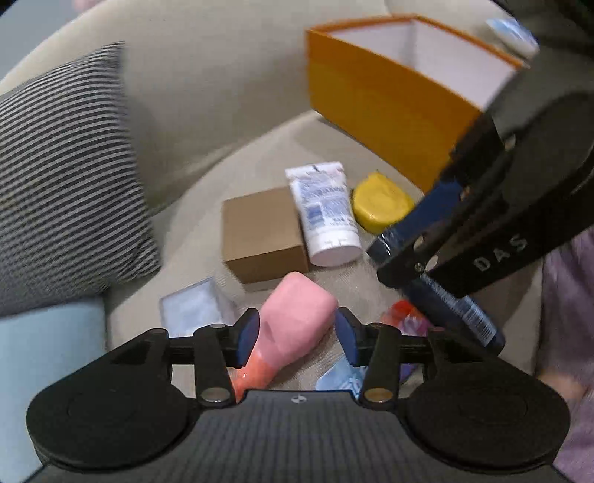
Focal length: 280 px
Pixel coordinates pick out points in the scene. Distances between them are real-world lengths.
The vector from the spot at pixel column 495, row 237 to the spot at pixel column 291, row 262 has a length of 6 inches.
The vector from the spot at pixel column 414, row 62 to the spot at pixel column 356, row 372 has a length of 17 inches.
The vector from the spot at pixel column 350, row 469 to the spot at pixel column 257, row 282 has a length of 8 inches.
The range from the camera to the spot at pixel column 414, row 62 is 13 inches.
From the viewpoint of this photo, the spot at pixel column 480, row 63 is 10 inches away.
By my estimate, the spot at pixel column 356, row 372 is 7 inches from the camera.
